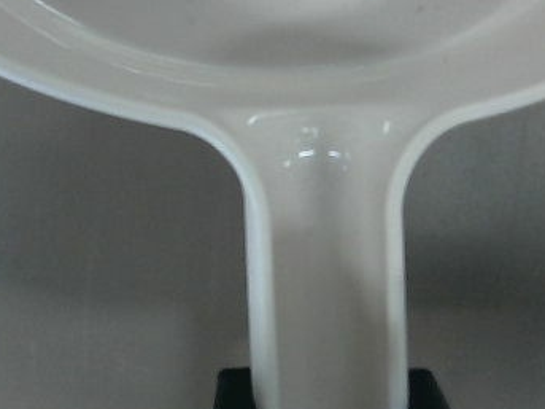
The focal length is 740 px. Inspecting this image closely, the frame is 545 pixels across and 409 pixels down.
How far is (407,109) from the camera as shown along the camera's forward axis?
146 millimetres

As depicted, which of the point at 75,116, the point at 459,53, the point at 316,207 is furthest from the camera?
the point at 75,116

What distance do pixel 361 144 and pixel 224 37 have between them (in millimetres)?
59

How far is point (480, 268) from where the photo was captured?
0.22 m

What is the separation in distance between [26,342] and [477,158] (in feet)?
0.46

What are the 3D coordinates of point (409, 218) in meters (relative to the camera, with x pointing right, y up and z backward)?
(0.040, -0.004, -0.216)

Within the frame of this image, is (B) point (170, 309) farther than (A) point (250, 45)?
Yes

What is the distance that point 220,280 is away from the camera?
215 millimetres

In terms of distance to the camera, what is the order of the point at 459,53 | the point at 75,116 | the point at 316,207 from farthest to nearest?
the point at 75,116, the point at 459,53, the point at 316,207

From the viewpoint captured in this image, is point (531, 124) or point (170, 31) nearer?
point (170, 31)

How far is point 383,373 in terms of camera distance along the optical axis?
0.14 metres

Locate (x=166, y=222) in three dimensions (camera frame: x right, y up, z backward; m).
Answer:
(-0.030, -0.005, -0.212)

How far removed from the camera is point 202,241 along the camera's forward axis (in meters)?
0.21

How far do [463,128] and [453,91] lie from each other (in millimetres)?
62

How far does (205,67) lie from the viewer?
0.610 feet

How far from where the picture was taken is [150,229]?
8.34 inches

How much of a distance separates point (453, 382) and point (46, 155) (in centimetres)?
13.7

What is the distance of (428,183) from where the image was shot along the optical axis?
0.21 m

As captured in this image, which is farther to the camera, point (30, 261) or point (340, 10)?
point (30, 261)

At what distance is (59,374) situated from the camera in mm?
217

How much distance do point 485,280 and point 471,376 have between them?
0.099ft

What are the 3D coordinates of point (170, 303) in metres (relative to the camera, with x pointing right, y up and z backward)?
(-0.030, -0.029, -0.215)

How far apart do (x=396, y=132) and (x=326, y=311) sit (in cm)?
3.7
